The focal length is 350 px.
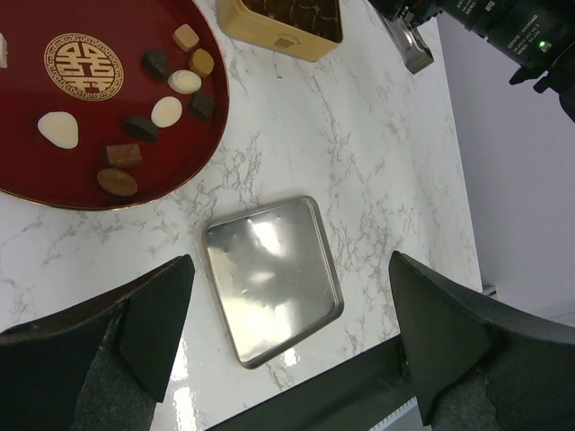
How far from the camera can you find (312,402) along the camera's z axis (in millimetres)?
478

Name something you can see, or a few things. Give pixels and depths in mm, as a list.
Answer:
- gold round emblem [84, 68]: 355 mm

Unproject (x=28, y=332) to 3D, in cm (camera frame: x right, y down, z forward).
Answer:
(-5.4, 2.4, 7.0)

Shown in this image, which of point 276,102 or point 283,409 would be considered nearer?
point 283,409

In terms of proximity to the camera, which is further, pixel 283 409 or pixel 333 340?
pixel 333 340

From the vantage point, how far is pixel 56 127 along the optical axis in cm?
31.7

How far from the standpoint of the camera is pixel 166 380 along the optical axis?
12.0cm

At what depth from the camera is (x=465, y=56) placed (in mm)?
844

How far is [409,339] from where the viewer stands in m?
0.122

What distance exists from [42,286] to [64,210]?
7.2 cm

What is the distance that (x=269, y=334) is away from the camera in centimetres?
45.2

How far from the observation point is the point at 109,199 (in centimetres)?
34.7

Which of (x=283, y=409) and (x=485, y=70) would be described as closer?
(x=283, y=409)

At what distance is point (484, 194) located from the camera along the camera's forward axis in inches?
33.25

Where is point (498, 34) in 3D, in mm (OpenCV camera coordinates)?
(179, -158, 302)

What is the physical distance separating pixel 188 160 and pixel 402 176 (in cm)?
42.4

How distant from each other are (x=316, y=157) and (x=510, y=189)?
0.532 meters

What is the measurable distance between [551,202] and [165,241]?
78.0 cm
